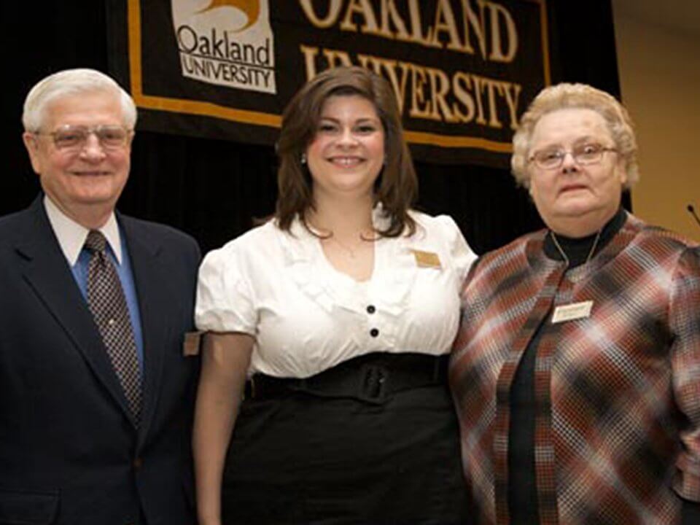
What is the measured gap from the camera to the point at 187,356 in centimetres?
211

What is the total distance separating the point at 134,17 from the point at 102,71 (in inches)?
9.7

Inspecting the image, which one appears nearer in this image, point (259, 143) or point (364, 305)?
point (364, 305)

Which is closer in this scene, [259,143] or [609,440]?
[609,440]

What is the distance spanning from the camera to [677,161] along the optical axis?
7307 mm

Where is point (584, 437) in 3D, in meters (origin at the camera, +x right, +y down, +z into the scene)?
(0.44, 0.33, 1.94)

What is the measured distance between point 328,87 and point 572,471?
94 centimetres

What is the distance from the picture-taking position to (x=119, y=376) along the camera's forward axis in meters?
1.96

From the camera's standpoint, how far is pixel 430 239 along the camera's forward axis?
229 centimetres

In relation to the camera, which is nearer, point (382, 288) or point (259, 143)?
point (382, 288)

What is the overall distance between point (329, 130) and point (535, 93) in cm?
369

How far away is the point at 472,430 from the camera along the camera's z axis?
2102 millimetres

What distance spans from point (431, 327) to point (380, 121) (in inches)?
18.7

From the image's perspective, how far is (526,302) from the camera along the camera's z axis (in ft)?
6.98

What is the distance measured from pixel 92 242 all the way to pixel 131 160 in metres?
2.07

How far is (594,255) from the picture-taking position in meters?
2.11

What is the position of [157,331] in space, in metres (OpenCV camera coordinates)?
(-0.38, 0.14, 2.04)

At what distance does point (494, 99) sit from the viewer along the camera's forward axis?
5.48m

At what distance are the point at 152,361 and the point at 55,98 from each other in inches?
21.5

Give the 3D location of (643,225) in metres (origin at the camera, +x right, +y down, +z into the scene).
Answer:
(0.60, -0.07, 2.12)

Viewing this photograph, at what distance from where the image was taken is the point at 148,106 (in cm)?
398
